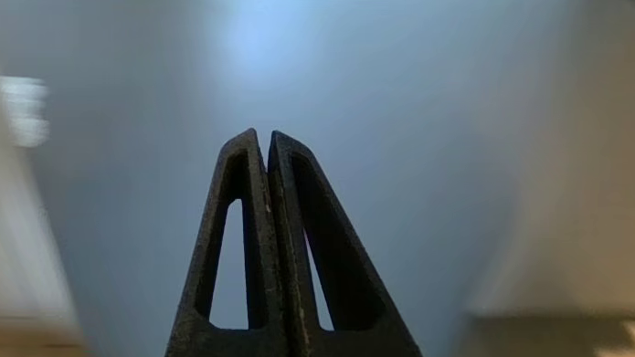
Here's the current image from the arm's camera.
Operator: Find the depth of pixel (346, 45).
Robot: approx. 58.1 cm
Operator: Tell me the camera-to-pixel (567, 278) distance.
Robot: approx. 108.8 cm
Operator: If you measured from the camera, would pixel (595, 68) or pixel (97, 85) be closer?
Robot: pixel (97, 85)
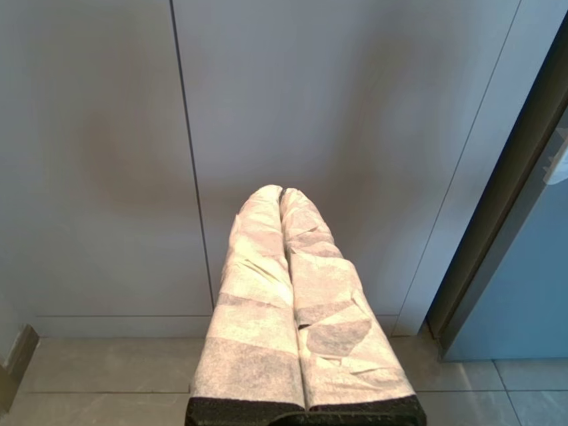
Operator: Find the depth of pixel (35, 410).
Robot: approx. 94.3 cm
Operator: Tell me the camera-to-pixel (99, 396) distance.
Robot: approx. 98.5 cm
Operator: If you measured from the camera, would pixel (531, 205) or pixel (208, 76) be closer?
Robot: pixel (208, 76)
